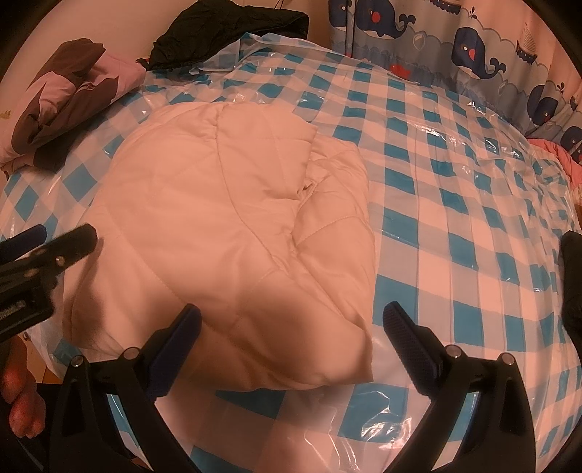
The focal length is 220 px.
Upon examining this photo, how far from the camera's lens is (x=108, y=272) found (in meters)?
0.109

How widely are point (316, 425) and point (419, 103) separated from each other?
0.749 meters

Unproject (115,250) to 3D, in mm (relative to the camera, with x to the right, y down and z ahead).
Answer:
(-119, 4, 116)

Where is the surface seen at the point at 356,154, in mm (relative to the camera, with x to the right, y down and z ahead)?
(85, -118, 271)

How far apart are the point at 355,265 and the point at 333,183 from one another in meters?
0.093

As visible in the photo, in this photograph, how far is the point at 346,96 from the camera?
0.506 m

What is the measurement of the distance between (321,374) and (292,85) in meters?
0.621

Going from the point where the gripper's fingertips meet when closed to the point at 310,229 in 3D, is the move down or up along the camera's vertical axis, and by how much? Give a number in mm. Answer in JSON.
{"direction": "up", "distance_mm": 48}

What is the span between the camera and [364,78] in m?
0.530

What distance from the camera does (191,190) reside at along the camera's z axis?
141mm

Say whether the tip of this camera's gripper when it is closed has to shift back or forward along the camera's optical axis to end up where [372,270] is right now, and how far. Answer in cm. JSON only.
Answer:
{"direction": "forward", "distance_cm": 3.6}

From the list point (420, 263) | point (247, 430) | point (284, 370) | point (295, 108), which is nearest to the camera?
point (284, 370)

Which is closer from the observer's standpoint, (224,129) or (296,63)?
(224,129)

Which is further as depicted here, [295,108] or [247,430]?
[295,108]

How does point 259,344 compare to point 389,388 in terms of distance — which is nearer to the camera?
point 259,344

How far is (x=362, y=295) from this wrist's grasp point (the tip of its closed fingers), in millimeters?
51

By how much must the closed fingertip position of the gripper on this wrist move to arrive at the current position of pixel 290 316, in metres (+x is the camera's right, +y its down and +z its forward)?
(-0.002, 0.002, -0.013)

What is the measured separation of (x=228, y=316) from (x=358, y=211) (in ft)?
0.483

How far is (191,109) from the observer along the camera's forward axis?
0.617 feet

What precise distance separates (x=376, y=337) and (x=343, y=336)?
105 millimetres

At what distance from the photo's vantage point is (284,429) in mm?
138

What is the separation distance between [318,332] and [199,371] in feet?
0.239

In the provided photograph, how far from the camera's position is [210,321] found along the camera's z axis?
0.383ft

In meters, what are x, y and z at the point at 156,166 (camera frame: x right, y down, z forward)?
(-0.104, -0.059, 0.141)

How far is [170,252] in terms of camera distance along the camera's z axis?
122 millimetres

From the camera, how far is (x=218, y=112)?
17.4cm

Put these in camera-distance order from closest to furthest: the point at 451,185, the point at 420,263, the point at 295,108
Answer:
the point at 420,263
the point at 451,185
the point at 295,108
